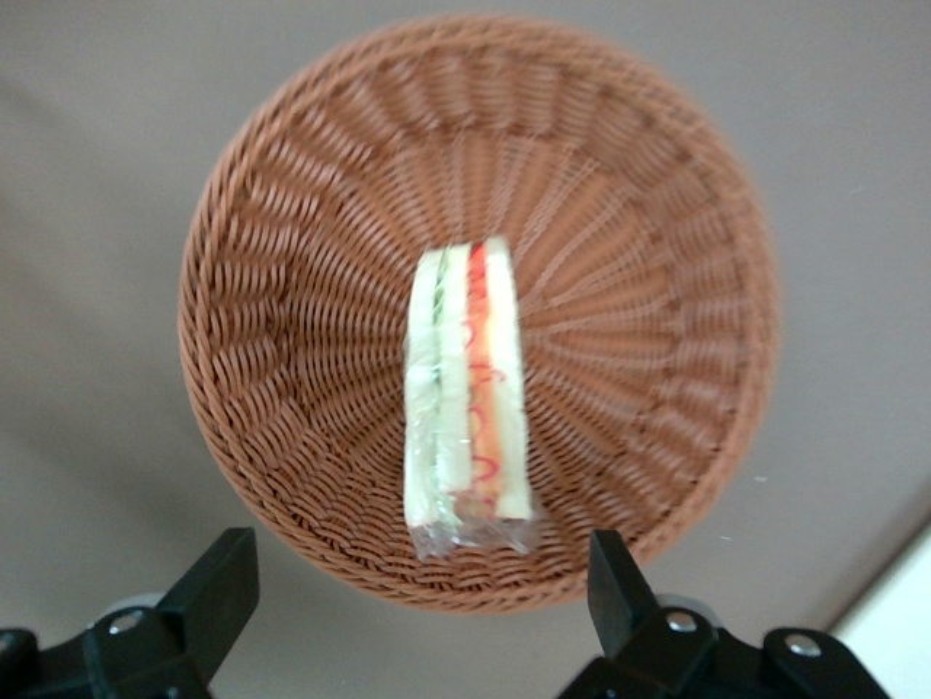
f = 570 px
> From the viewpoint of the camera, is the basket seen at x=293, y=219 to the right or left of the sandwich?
Left.
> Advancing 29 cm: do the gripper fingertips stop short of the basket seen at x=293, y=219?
No.
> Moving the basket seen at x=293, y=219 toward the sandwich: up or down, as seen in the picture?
Down.
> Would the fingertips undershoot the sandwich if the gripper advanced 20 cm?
No.
